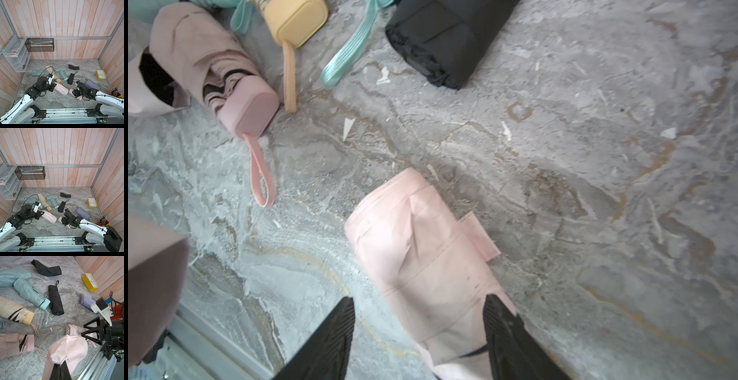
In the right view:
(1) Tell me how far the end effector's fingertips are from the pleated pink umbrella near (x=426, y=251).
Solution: 27 mm
